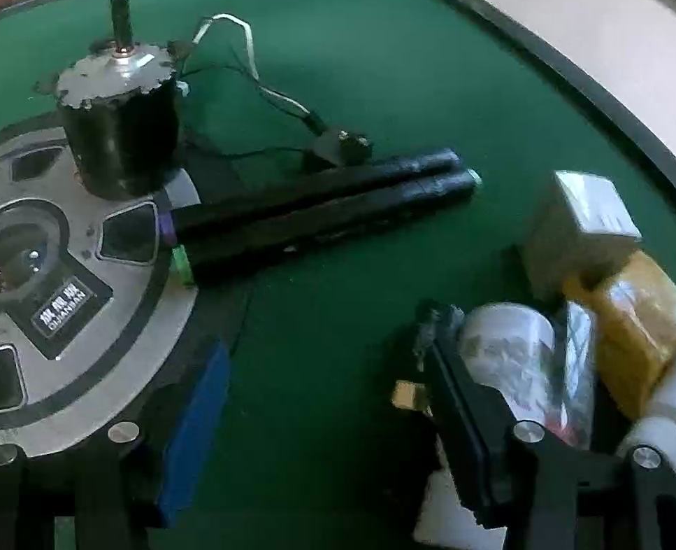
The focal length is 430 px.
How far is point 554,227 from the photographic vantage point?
0.160m

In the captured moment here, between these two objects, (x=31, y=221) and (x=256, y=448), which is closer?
(x=256, y=448)

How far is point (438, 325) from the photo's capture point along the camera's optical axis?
0.493ft

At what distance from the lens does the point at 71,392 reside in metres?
0.128

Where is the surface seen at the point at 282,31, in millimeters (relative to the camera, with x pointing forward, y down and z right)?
(297, -190, -43)

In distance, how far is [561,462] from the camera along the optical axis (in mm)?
65

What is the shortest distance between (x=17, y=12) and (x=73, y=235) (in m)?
0.401

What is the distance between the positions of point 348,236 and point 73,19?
358mm

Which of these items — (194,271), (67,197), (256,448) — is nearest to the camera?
(256,448)

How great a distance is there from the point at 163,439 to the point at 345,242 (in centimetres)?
12.6

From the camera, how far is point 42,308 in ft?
0.472

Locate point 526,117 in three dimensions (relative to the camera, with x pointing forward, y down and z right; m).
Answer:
(0.266, -0.107, 0.133)

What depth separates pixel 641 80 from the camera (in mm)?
750

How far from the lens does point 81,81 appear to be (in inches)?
5.70

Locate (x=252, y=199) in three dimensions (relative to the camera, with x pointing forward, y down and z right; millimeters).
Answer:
(171, -31, -35)

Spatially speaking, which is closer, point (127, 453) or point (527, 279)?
point (127, 453)

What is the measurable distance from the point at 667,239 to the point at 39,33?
53.5 cm

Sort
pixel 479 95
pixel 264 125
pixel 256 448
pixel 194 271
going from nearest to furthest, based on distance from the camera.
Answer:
pixel 256 448, pixel 194 271, pixel 264 125, pixel 479 95

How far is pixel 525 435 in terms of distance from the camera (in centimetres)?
7.4

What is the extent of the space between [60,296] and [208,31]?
0.802 ft

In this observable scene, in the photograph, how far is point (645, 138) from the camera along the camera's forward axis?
27.3cm

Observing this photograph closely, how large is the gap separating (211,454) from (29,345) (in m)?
0.084

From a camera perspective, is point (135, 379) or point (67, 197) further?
point (67, 197)
